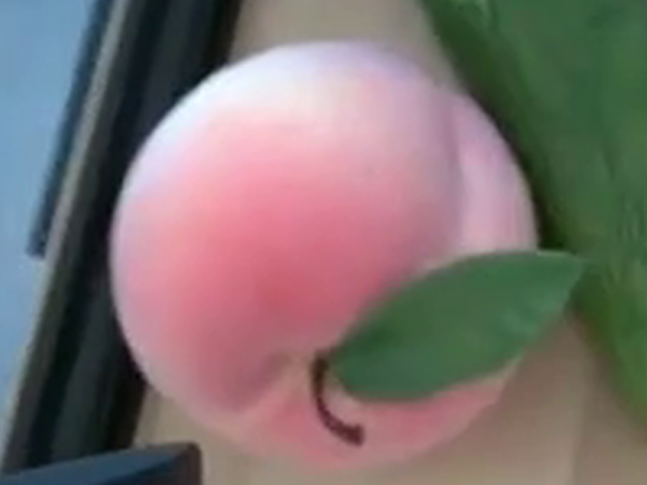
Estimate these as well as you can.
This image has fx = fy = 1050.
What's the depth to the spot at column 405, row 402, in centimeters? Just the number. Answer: 17.3
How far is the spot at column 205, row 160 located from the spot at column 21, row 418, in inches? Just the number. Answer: 3.7
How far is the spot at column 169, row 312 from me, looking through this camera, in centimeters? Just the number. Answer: 17.9
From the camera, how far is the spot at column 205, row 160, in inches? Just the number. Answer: 7.0
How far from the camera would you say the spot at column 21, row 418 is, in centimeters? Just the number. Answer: 23.7
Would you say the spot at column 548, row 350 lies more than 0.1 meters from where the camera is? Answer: Yes
